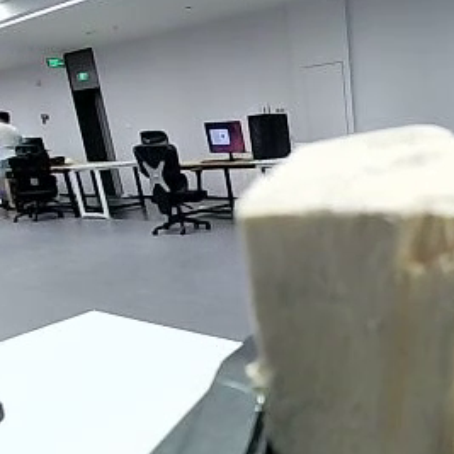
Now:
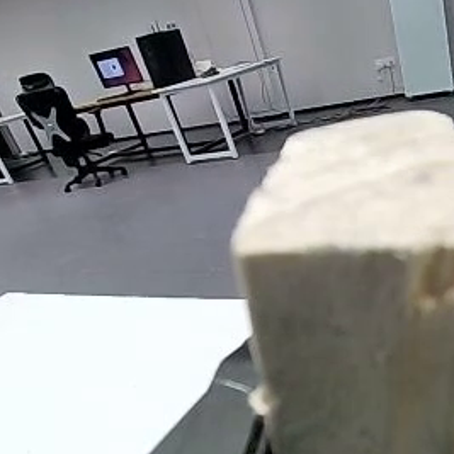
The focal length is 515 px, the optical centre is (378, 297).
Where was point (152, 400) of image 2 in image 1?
hidden
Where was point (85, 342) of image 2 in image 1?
[153, 366]
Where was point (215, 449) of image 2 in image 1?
on the gripper
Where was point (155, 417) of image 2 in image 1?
hidden
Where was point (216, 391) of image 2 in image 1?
on the gripper
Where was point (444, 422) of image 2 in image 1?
on the gripper
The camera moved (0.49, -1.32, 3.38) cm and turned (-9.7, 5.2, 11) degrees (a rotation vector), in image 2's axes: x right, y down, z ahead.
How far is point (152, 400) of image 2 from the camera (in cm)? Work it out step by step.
Same point in image 1: hidden, so can't triangulate
Depth by eye ~ 41.2 cm
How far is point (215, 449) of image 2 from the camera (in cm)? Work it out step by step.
Same point in image 1: it moves with the camera, so can't triangulate
Depth by eye ~ 6.1 cm
